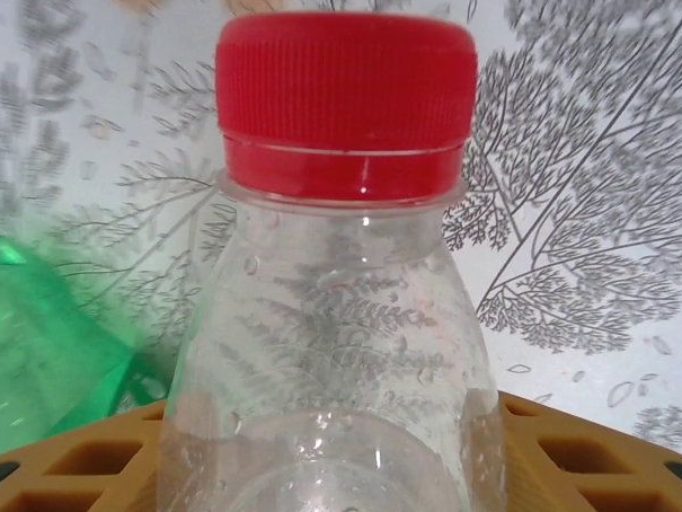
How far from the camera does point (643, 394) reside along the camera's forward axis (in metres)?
0.143

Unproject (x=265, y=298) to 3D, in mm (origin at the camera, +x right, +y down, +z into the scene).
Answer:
(-12, 7, 71)

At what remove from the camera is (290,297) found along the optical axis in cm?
7.0

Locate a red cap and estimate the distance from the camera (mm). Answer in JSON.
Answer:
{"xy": [345, 90], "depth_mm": 60}

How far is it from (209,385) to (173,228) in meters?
0.105

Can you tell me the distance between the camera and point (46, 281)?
0.186m

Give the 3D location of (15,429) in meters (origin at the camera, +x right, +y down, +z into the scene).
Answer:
(-0.169, 0.090, 0.228)

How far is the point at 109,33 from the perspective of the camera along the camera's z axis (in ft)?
0.457

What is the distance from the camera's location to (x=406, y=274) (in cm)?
7.3

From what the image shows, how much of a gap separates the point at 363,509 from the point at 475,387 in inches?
1.06

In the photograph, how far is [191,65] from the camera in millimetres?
137

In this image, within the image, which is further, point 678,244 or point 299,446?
point 678,244

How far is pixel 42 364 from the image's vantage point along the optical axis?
0.207 m

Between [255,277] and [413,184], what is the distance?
0.029m

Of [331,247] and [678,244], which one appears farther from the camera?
[678,244]

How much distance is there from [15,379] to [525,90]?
25.5cm

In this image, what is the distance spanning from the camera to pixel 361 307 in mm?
70

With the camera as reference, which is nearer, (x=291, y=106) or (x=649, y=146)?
(x=291, y=106)
